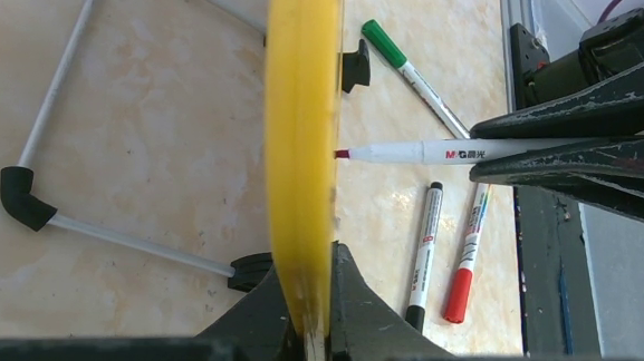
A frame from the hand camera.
Work out how far the white marker at (443, 152) is from the camera's viewpoint.
A. 18.7 centimetres B. 40.7 centimetres C. 27.6 centimetres D. 12.7 centimetres
A. 18.7 centimetres
Which way, and how far, should the hand shift sideways to be centered on the white marker at (443, 152)?
A. 5.0 centimetres to the left B. 5.0 centimetres to the right
B. 5.0 centimetres to the right
How far are the fingers' ends from the yellow strip at (305, 15)?
A. 30.4 centimetres B. 17.0 centimetres C. 9.5 centimetres D. 54.3 centimetres
C. 9.5 centimetres
